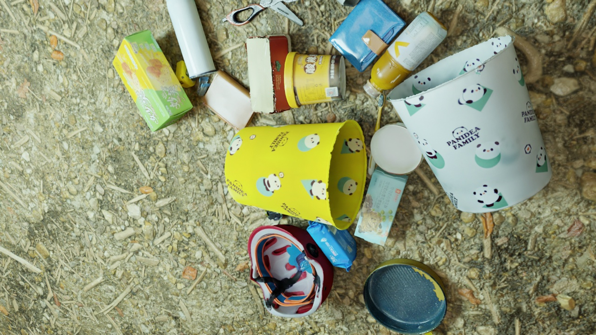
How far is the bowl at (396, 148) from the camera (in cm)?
90.7
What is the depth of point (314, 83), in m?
0.851
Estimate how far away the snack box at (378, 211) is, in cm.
97.9
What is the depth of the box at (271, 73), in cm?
94.8
